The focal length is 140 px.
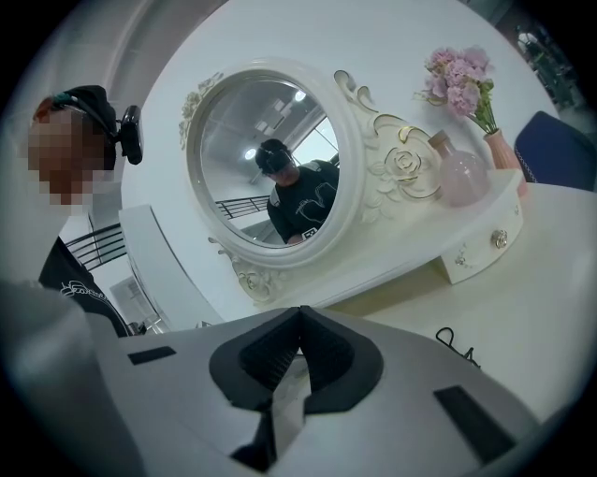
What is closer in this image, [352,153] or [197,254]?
[352,153]

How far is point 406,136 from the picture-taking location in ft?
0.608

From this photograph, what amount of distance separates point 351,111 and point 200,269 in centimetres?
89.2

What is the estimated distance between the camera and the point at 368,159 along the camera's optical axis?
23.0cm

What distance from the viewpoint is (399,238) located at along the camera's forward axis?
0.764ft

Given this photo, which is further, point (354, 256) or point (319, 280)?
point (319, 280)

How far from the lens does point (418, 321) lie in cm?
15.4

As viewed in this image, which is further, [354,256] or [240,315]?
[240,315]

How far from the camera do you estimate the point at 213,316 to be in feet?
2.482

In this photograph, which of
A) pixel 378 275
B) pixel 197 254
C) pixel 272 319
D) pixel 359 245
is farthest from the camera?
pixel 197 254

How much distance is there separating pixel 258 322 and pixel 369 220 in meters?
0.271

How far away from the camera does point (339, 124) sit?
0.726ft

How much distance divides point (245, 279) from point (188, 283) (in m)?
0.610

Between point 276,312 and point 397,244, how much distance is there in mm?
230

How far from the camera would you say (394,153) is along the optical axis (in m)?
0.204

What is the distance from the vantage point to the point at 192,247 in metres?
0.644

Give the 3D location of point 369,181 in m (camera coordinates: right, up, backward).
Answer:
(0.136, 0.109, -0.246)

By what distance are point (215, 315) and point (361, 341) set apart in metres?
1.010

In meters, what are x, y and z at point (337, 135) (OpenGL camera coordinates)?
(0.074, 0.198, -0.231)

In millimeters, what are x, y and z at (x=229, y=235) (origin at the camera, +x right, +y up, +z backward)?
(-226, 11, -441)

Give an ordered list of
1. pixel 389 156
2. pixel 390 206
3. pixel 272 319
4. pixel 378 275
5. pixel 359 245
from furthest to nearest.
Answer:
pixel 359 245
pixel 390 206
pixel 389 156
pixel 378 275
pixel 272 319

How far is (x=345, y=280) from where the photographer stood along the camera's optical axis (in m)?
0.251

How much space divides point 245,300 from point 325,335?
2.029ft
